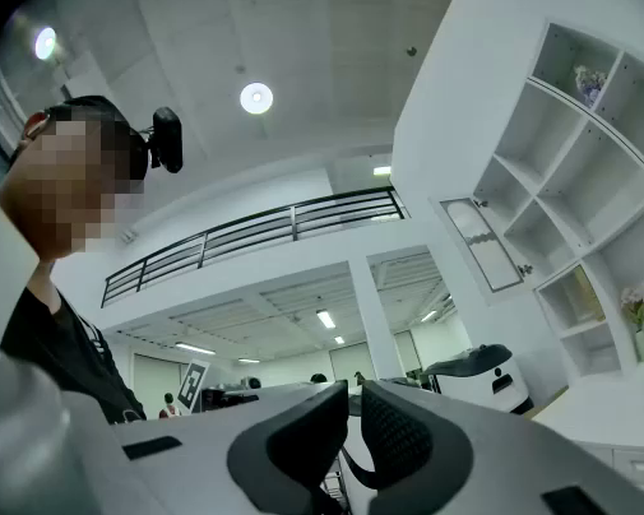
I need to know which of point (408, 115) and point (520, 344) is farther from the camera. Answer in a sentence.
Looking at point (408, 115) and point (520, 344), the one further back is point (408, 115).
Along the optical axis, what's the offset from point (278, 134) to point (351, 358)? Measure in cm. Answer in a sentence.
The range offset of point (351, 358) beyond point (278, 134) is 176 cm.
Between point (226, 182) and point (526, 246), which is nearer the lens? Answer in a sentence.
Comparing point (526, 246) and point (226, 182), the smaller distance from the camera belongs to point (526, 246).
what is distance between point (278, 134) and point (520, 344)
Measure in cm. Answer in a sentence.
The real-world distance between point (278, 134) and point (520, 344) is approximately 499 cm.
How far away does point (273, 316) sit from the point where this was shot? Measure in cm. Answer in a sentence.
The camera is separated from point (273, 316) by 377 cm.
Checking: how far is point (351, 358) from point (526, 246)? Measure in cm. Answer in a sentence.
The 3D distance between point (351, 358) and point (526, 246) comes to 595 cm.
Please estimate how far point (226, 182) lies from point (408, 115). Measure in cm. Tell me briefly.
Straight-line distance, point (226, 182) to point (408, 115): 380 cm.
